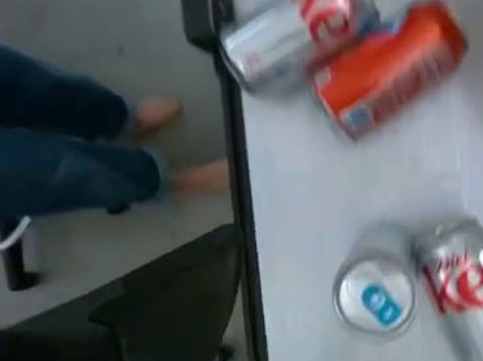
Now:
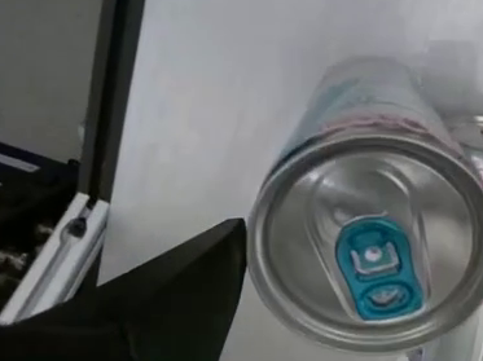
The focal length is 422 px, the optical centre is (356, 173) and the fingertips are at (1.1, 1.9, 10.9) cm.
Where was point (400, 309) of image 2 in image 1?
[394, 317]
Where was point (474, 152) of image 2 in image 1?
[431, 248]
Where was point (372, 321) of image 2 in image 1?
[388, 327]
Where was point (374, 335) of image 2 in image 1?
[391, 333]
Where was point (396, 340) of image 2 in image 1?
[398, 332]
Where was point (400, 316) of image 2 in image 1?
[396, 322]
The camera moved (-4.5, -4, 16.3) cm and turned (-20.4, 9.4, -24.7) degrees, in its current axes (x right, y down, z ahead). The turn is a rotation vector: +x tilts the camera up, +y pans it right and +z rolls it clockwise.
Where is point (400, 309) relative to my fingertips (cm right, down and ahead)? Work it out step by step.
Same point in image 1: (394, 317)
Lens distortion: small
Corrected for the turn = (394, 317) rotated by (20.4, -9.4, 24.7) degrees = (296, 154)
Shift in y = 154 - 309 = -155 px
Pixels from centre = 154 - 173 = -19 px
Depth = (focal length * move down - pixels from centre * move ahead) / shift = (422 * (-4) - (-19) * 16.3) / (-155) = (-1688 - (-309.7)) / (-155) = -1378.3 / (-155) = 8.9 cm
Right of the camera = (x - centre x) * depth / focal length = (400 - 356) * 8.9 / 422 = 0.9 cm
Down from the camera = (y - centre y) * depth / focal length = (309 - 173) * 8.9 / 422 = 2.9 cm
Offset = (right, down, depth) - fingertips = (0.9, 2.9, 8.9) - (1.1, 1.9, 10.9) = (-0.2, 1.0, -2.0) cm
Between the fingers? yes
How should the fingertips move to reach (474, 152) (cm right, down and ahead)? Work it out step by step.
Same point in image 1: (431, 248)
Lens distortion: small
Corrected for the turn = (431, 248) rotated by (20.4, -9.4, 24.7) degrees = (357, 110)
Shift in x = 357 - 474 = -117 px
Pixels from centre = 357 - 356 = 1 px
Depth = (focal length * move right - pixels from centre * move ahead) / shift = (422 * (-4.5) - 1 * 16.3) / (-117) = (-1899 - 16.3) / (-117) = -1915.3 / (-117) = 16.4 cm
Right of the camera = (x - centre x) * depth / focal length = (474 - 356) * 16.4 / 422 = 4.6 cm
Down from the camera = (y - centre y) * depth / focal length = (152 - 173) * 16.4 / 422 = -0.8 cm
Offset = (right, down, depth) - fingertips = (4.6, -0.8, 16.4) - (1.1, 1.9, 10.9) = (3.5, -2.7, 5.5) cm
Between the fingers? no
